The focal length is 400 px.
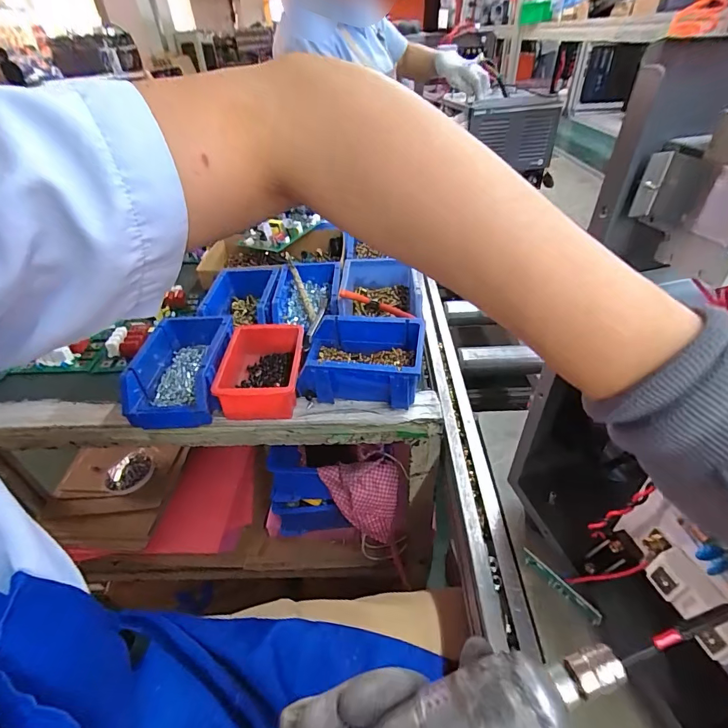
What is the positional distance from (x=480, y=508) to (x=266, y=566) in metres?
0.475

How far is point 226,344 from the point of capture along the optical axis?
0.558 m

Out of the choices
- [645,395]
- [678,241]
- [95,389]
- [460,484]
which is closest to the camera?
[645,395]

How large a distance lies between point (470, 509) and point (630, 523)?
14.9cm

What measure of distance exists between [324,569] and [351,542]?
0.233ft

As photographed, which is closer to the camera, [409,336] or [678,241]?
[678,241]

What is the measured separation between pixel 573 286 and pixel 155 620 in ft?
1.591

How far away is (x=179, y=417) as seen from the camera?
0.473 metres

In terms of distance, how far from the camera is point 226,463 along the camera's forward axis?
86.9 centimetres

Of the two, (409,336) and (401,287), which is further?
(401,287)

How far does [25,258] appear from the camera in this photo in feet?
0.512

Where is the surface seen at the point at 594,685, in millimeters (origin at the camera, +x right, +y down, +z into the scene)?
(108, 150, 187)

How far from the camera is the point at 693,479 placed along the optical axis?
0.512ft

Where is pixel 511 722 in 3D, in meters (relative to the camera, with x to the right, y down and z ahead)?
(0.064, 0.155, 0.173)

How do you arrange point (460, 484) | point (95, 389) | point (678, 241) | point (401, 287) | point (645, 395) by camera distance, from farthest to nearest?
point (401, 287) → point (95, 389) → point (460, 484) → point (678, 241) → point (645, 395)

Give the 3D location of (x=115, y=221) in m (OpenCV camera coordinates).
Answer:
(-0.103, -0.059, 0.166)

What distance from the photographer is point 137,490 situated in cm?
84.5

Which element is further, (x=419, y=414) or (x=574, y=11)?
(x=574, y=11)

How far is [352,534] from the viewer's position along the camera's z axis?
30.34 inches

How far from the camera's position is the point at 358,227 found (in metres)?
0.201

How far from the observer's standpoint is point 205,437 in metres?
0.511

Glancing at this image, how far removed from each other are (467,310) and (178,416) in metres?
0.549

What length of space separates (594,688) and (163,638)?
0.384 m
